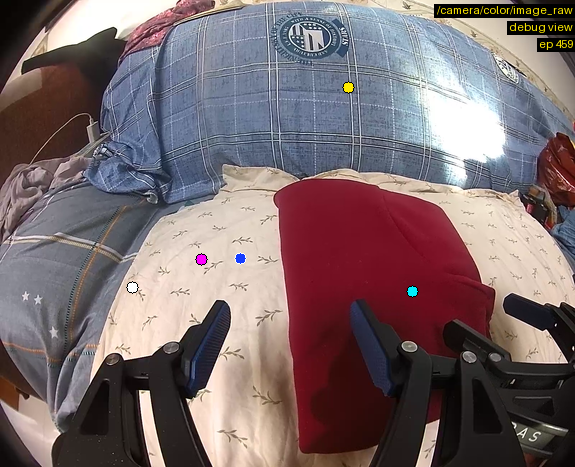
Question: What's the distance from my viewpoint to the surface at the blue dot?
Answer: approximately 27.3 centimetres

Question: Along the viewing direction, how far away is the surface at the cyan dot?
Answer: approximately 15.1 centimetres

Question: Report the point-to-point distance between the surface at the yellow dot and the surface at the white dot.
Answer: approximately 49.8 centimetres

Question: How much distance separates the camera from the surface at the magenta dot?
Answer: approximately 27.6 centimetres

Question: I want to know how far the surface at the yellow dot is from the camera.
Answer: approximately 34.4 centimetres

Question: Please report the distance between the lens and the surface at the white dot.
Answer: approximately 24.8 centimetres

